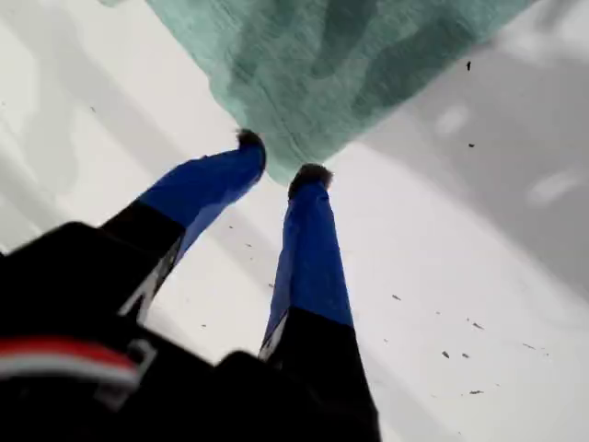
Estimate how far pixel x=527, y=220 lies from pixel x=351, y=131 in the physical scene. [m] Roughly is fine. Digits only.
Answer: 0.08
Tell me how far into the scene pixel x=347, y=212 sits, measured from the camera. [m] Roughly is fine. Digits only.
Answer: 0.21
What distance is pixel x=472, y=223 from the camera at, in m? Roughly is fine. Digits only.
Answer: 0.18
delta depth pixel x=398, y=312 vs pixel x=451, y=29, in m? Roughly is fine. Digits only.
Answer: 0.08
